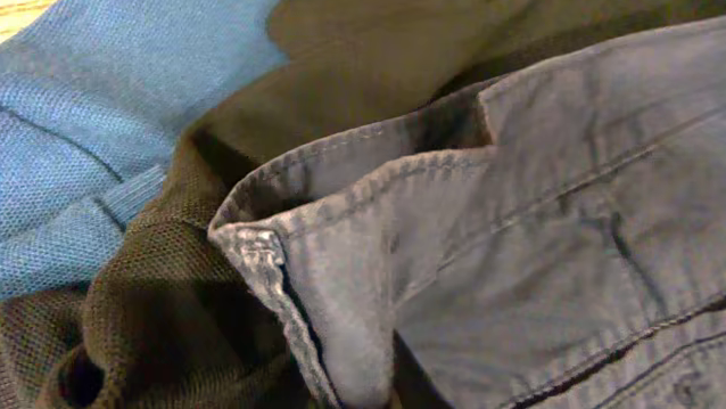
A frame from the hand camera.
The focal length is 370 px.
estimated 3D distance, the spot at (x=217, y=101) to the spot at (x=67, y=254) (inches):
2.4
the spot at (x=112, y=239) distance to camera (inches):
3.8
depth to the spot at (x=423, y=325) (inches):
5.0
closer to camera (the spot at (x=570, y=334) vs the spot at (x=149, y=148)):
spot at (x=149, y=148)
depth to the spot at (x=217, y=101) (inches):
4.7
